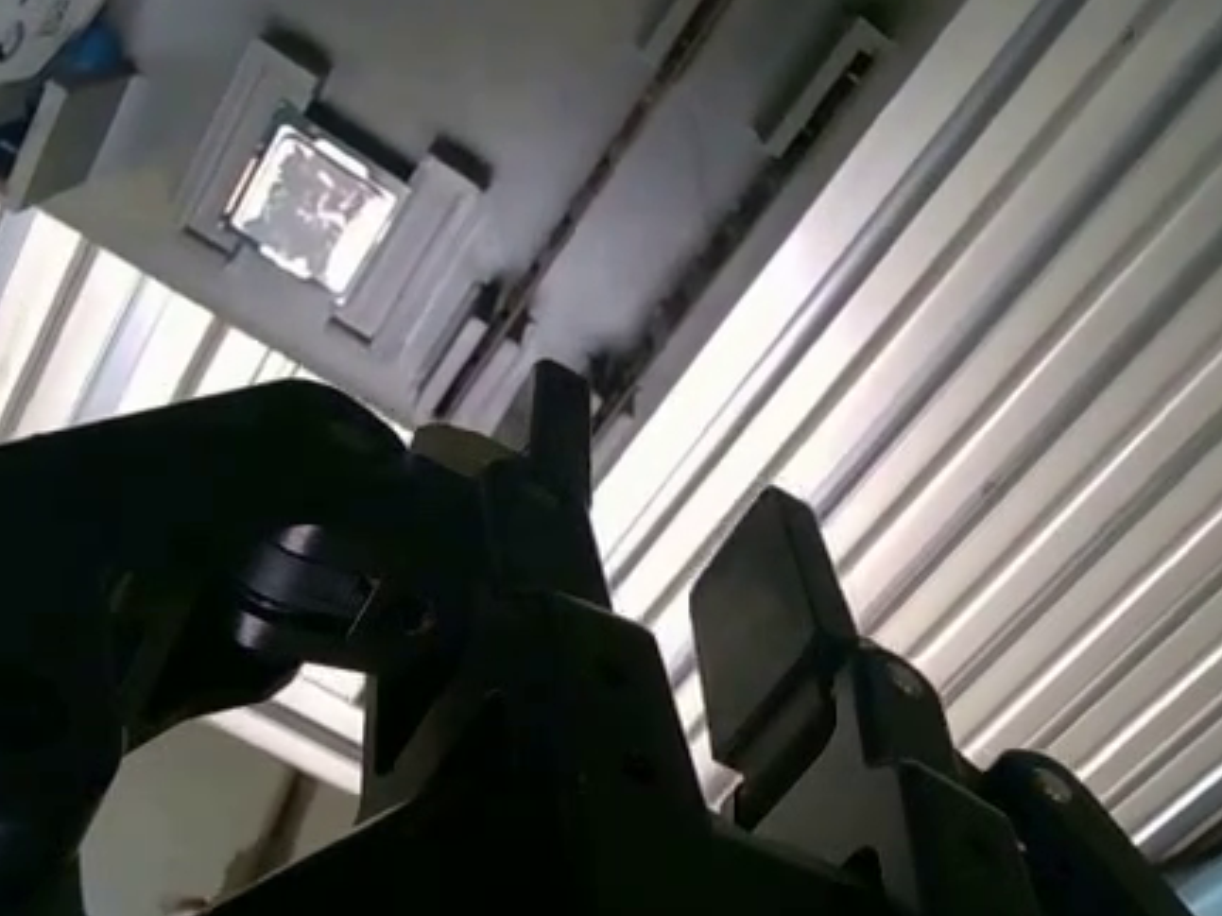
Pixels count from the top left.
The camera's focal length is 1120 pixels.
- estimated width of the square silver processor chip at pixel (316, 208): 3.6 centimeters
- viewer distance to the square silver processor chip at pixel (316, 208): 28.1 centimeters
